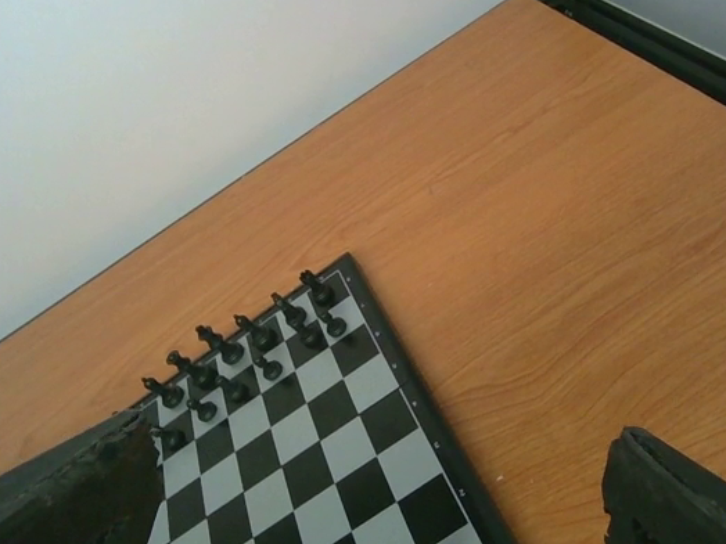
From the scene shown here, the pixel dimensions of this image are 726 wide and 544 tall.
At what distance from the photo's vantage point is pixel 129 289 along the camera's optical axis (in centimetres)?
61.9

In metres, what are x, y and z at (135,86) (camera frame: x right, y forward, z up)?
(-0.240, 0.571, 0.196)

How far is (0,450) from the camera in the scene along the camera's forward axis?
561 millimetres

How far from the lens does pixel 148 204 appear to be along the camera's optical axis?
0.664 metres

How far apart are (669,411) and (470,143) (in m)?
0.284

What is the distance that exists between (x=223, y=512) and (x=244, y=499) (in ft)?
0.057

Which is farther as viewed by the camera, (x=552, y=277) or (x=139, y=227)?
(x=139, y=227)

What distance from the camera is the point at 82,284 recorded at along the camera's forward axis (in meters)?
0.717

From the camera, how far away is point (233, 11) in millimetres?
550

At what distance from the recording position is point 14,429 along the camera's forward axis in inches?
22.49

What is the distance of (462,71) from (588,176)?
0.216 meters

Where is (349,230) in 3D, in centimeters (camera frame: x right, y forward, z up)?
(-1.2, 49.4, 3.8)

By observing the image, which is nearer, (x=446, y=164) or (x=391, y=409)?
(x=391, y=409)

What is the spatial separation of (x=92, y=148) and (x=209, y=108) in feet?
0.447

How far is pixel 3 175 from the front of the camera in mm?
592

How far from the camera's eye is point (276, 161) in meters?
0.627

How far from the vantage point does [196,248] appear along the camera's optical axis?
0.601 meters

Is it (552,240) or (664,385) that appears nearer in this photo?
(664,385)

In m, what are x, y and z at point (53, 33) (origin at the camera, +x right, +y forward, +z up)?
(-0.297, 0.518, 0.229)

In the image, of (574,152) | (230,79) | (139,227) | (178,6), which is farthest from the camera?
(139,227)

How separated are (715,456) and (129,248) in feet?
2.151

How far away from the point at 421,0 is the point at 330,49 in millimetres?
116

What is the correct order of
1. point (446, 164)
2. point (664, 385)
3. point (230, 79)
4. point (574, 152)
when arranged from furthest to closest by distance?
point (230, 79) → point (446, 164) → point (574, 152) → point (664, 385)
